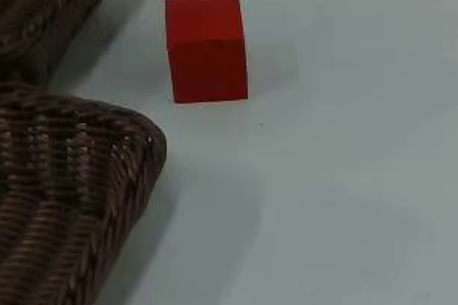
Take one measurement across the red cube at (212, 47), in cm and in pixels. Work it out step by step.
True size ≈ 4.8 cm
Edge pixels: (167, 50), (245, 45)
Size in the image = √((245 - 167)² + (50 - 45)²) = 78 px
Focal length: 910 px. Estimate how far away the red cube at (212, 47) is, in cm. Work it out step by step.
Depth = focal length × true size / size in the image = 910 × 4.8 / 78 = 56.0 cm
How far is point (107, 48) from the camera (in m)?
0.638
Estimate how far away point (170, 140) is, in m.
0.575
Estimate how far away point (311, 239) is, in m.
0.520
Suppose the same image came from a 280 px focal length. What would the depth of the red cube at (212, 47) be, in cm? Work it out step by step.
Depth = focal length × true size / size in the image = 280 × 4.8 / 78 = 17.2 cm
